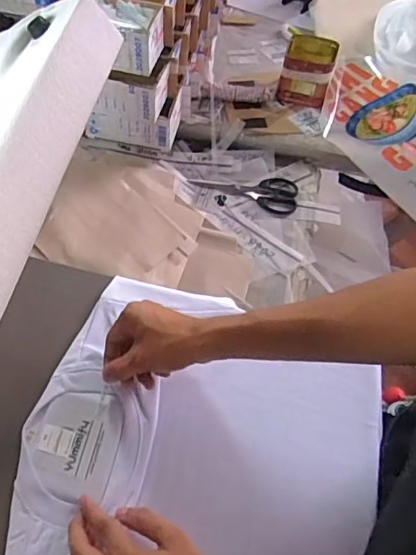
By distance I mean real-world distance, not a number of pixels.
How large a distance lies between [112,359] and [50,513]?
15.0cm

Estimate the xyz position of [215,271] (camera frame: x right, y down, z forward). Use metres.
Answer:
(0.007, -0.016, 0.785)

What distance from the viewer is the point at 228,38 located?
1.011 meters

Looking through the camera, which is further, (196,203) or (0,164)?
(196,203)

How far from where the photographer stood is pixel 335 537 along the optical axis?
53.6 centimetres

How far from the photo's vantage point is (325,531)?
21.18 inches

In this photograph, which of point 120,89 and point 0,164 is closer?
point 0,164

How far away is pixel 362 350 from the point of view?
0.470 meters

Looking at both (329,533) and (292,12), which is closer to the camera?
(329,533)

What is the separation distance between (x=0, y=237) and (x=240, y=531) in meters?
0.418

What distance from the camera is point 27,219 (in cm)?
23.3

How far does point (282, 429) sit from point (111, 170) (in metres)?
0.479

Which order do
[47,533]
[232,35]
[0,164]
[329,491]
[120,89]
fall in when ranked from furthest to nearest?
[232,35], [120,89], [329,491], [47,533], [0,164]

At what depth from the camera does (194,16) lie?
0.805 meters

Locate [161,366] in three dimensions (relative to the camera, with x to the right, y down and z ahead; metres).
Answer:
(-0.049, 0.082, 0.514)

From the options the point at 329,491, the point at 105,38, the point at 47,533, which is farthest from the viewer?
the point at 329,491

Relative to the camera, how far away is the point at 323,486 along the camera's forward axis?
0.555 m

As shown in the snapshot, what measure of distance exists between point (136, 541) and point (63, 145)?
379mm

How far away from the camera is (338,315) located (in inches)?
18.14

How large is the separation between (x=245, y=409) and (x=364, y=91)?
66.6cm

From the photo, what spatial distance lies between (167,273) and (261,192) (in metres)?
0.225

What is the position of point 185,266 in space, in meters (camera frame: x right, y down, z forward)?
(-0.038, -0.023, 0.777)

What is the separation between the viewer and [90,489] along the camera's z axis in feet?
1.692
